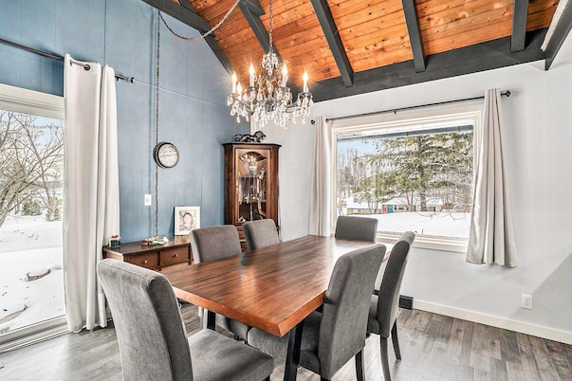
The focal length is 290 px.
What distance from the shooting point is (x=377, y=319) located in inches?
73.7

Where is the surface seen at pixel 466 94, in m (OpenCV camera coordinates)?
(1.86, -0.99, 2.99)

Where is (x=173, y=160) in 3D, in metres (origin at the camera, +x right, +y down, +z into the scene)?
(-1.35, -0.36, 3.41)

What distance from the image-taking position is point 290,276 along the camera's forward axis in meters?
1.70

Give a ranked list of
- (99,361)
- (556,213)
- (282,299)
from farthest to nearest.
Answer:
(556,213), (99,361), (282,299)

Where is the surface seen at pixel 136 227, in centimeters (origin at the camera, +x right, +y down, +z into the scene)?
(-163, 41, 309)

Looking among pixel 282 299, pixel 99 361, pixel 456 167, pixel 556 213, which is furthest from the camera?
pixel 456 167

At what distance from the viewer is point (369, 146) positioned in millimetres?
3741

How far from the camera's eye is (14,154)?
2393mm

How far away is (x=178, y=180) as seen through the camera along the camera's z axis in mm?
3506

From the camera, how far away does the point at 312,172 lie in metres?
3.81

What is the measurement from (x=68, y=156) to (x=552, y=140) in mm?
4269

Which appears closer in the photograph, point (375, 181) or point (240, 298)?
point (240, 298)

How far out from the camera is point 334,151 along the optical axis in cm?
389

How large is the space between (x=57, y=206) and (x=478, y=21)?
14.2 ft

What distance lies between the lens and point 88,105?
258 cm

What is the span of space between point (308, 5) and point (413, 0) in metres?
1.10

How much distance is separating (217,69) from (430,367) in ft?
13.3

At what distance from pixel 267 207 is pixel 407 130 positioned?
2045 mm

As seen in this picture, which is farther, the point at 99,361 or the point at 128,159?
the point at 128,159

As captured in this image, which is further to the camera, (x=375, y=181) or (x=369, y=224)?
(x=375, y=181)

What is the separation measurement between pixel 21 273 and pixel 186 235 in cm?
150

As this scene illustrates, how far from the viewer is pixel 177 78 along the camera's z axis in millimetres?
3497
